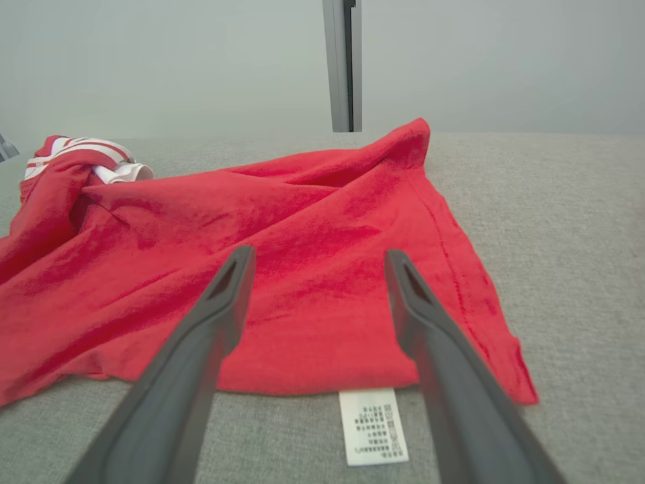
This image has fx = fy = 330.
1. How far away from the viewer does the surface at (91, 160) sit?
24 centimetres
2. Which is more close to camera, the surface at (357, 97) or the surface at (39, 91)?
the surface at (357, 97)
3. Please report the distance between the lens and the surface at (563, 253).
20 centimetres
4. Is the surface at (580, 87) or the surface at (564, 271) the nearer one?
the surface at (564, 271)
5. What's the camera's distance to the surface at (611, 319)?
16 centimetres
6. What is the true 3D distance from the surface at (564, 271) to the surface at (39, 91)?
113 centimetres
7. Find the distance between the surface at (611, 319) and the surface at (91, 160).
34 centimetres
